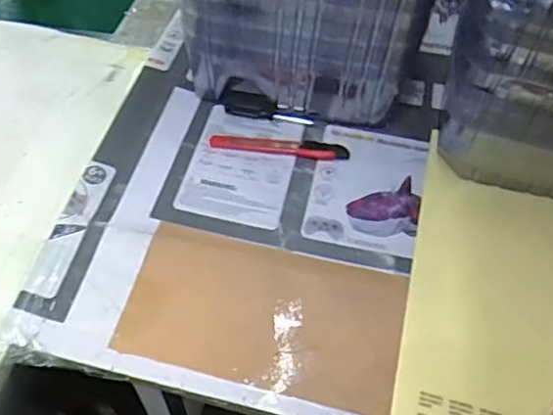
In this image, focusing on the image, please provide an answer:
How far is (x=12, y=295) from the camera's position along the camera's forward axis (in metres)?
0.41

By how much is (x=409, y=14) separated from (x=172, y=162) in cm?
23.0

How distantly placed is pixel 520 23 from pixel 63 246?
36.2 centimetres

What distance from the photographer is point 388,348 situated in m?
0.42

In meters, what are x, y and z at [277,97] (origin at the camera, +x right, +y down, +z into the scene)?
(0.001, -0.101, 0.529)

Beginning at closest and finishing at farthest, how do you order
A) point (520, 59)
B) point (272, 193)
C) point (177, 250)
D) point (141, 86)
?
point (520, 59), point (177, 250), point (272, 193), point (141, 86)

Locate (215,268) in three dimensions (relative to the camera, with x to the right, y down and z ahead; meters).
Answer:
(-0.047, 0.047, 0.442)

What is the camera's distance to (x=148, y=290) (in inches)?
16.90

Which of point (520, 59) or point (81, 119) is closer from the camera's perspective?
point (520, 59)

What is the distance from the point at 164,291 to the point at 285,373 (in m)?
0.11

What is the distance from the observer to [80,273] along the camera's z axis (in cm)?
43.3

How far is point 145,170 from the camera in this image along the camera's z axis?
495 millimetres

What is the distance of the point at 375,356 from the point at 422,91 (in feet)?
0.92

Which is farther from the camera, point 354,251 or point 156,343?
point 354,251

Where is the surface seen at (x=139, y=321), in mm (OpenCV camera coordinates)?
(-100, 84, 416)

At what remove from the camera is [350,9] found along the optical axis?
1.430ft

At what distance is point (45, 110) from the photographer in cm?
52.7

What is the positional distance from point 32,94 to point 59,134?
0.07m

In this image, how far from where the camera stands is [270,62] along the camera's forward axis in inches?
19.44

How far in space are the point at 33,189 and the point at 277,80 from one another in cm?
23.0

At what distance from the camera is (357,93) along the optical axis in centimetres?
50.4

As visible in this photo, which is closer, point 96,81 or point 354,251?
point 354,251

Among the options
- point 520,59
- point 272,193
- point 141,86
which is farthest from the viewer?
point 141,86
